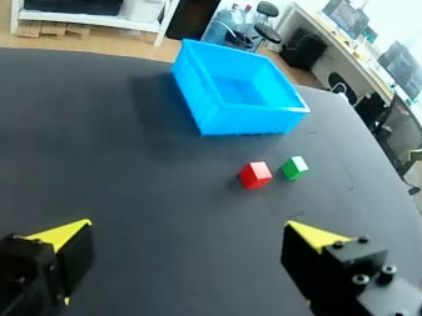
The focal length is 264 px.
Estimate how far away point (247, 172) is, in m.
0.372
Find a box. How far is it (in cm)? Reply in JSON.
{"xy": [240, 119], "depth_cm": 40.6}
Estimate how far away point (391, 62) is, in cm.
208.0
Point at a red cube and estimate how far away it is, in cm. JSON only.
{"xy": [254, 175], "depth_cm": 36.0}
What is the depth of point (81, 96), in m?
0.358
